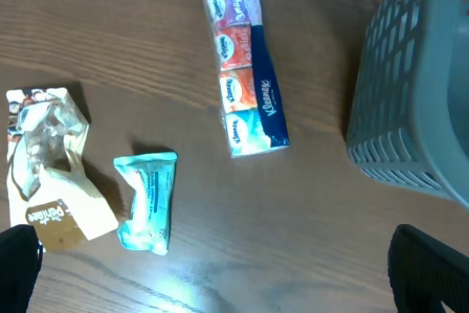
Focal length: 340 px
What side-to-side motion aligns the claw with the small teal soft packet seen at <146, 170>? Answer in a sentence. It's 6.6 cm to the left.
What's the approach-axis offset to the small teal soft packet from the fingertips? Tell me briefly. 28.2 cm more.
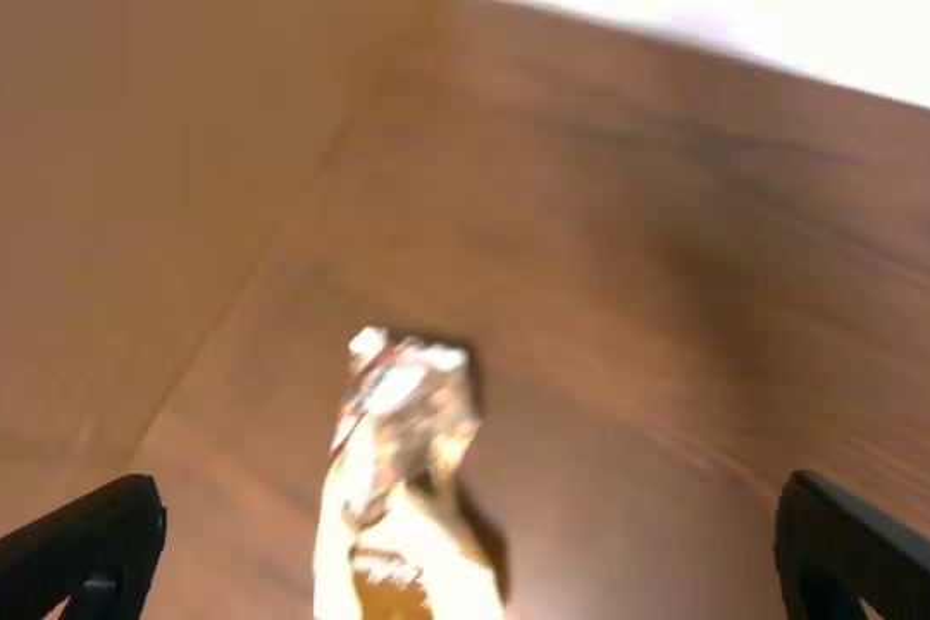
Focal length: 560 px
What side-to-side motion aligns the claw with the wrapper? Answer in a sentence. It's 1.8 cm to the left.
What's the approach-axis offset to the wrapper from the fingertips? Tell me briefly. 20.8 cm more.
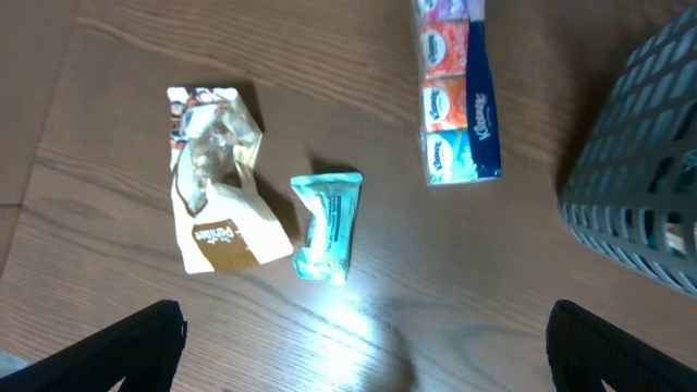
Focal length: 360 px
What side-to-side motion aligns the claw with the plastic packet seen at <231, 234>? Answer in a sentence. It's 13.3 cm to the left.
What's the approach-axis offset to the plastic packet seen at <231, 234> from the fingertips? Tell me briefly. 26.4 cm more.
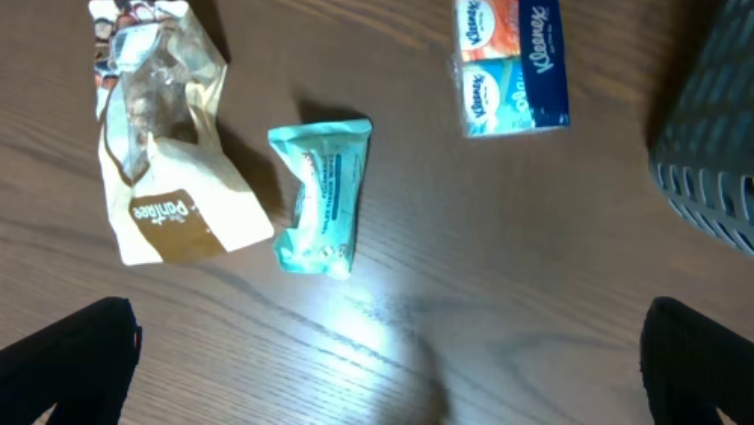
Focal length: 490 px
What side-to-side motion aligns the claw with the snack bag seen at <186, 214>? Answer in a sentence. It's 14.2 cm to the left.
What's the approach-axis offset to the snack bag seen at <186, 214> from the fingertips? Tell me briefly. 25.2 cm more.
